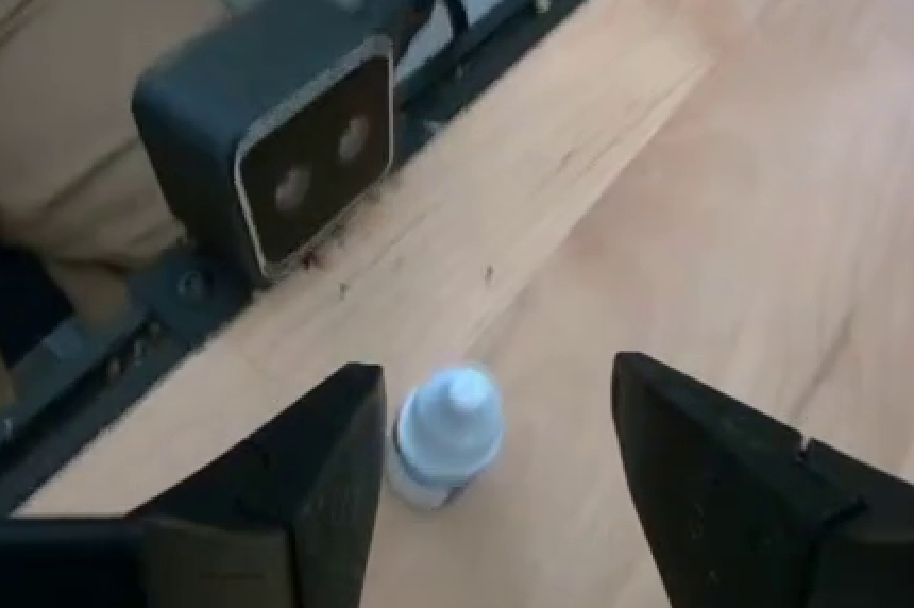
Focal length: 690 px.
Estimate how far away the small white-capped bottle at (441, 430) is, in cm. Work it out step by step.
Actual span ~ 1.7 cm
Opposite edges: (408, 397), (481, 471)
Apparent span = sqrt((481 - 408)**2 + (471 - 397)**2) = 104 px
Depth = focal length * actual span / apparent span = 690 * 1.7 / 104 = 11.3 cm
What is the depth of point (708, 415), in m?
0.082
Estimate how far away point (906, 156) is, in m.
0.206
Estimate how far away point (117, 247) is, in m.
0.393
